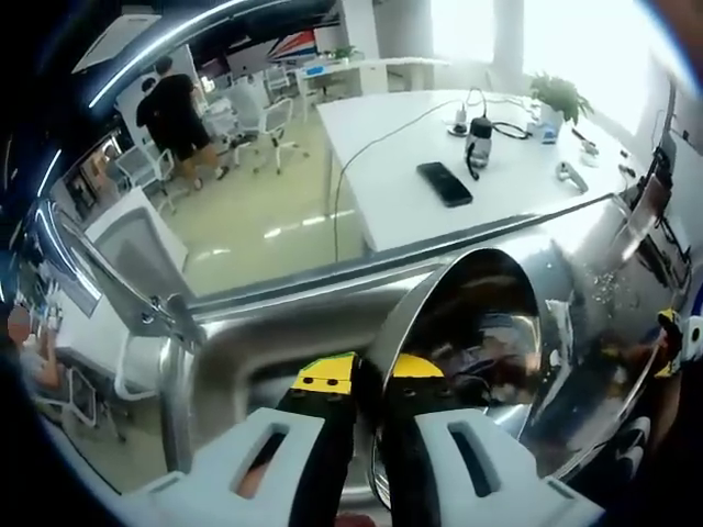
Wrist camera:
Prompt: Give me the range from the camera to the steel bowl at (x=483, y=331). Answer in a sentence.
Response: Its depth is about 6.9 in.

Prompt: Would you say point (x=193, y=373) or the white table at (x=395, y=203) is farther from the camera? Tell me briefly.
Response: Probably the white table at (x=395, y=203).

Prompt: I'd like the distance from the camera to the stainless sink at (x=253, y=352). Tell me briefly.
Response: About 12.7 in.

